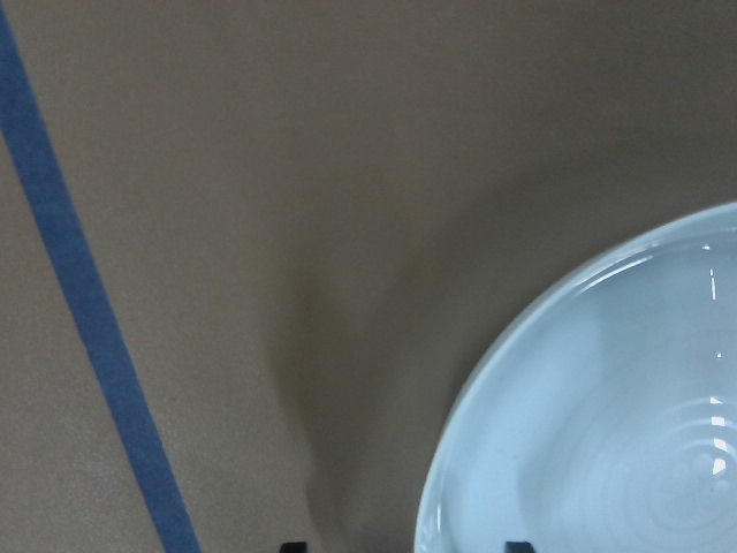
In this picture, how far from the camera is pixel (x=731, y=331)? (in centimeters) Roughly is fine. 16 cm.
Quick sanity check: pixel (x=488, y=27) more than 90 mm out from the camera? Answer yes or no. Yes.
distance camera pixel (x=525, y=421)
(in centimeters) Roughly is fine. 16 cm.
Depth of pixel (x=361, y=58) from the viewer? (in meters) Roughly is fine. 0.13 m.
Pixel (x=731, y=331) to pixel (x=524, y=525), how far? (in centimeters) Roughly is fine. 9 cm.
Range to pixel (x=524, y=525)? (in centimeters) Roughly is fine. 17 cm.
